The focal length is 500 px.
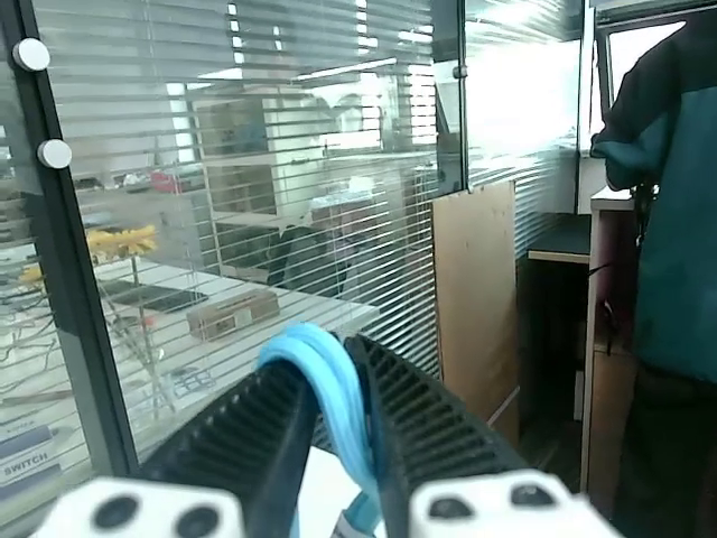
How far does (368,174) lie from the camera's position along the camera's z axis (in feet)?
3.612

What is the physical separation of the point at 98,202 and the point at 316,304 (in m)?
0.464

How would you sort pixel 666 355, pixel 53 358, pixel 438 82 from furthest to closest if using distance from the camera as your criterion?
pixel 438 82 > pixel 666 355 > pixel 53 358

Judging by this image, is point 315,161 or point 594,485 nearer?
point 315,161

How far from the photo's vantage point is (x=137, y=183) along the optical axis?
0.701m

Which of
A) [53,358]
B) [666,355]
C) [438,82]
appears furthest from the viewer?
[438,82]

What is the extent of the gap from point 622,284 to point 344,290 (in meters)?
0.704

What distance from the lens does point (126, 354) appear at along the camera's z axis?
72.4 centimetres

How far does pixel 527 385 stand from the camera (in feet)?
6.388

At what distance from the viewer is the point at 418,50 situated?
1.192m

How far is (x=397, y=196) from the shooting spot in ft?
3.909

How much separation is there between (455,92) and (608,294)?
0.651m

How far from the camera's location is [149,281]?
0.736 metres

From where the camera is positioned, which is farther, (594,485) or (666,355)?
(594,485)

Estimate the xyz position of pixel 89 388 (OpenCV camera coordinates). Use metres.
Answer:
(-0.374, 0.159, 0.678)

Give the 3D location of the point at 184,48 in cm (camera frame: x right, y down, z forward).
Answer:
(-26.7, -31.9, 73.3)

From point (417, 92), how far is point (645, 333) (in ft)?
2.374

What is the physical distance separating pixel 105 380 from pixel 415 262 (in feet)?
2.591

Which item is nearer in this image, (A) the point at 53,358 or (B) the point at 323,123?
(A) the point at 53,358

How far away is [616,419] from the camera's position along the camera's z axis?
1286mm

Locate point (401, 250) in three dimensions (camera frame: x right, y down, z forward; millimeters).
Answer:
(81, -46, 1235)

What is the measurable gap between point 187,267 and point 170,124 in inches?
8.33

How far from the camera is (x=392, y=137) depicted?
45.48 inches
